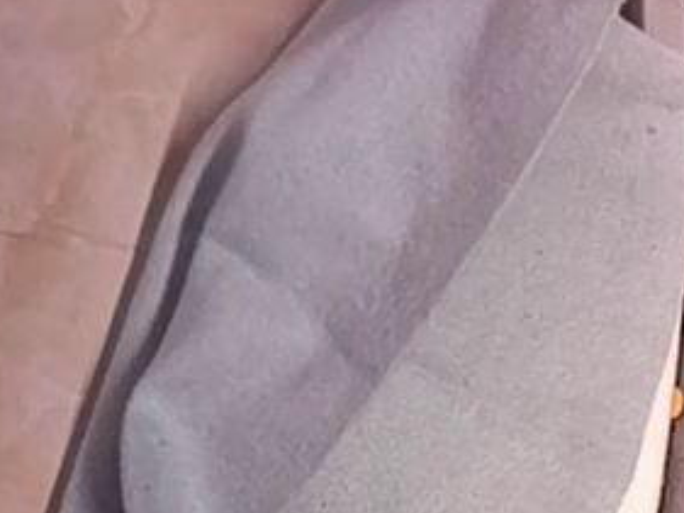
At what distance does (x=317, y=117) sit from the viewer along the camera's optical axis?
4.61 inches

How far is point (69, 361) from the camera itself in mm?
110

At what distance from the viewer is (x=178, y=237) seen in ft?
0.374

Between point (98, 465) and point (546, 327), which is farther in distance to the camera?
point (546, 327)

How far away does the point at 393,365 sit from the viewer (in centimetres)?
12.3

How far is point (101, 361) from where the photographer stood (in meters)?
0.111

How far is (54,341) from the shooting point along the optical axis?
0.110 m

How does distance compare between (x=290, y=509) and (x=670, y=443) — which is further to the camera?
(x=670, y=443)

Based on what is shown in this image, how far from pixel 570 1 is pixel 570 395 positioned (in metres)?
0.059

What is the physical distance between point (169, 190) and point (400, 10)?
4.2 centimetres

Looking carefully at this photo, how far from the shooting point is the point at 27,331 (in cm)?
10.9

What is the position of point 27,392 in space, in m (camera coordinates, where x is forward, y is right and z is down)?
(0.108, -0.041, 0.018)

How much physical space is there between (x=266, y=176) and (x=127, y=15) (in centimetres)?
3.4

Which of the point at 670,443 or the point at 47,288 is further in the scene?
the point at 670,443

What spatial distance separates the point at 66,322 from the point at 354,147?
0.046m

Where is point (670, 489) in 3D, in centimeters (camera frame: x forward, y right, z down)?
(13.4, 5.6, 3.9)

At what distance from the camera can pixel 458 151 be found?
11.8cm

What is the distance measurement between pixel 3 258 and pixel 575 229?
88 millimetres

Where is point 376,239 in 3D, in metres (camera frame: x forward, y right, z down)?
(0.116, 0.005, -0.002)

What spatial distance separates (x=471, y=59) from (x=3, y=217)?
0.069 meters

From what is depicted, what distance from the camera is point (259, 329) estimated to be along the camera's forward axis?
112mm
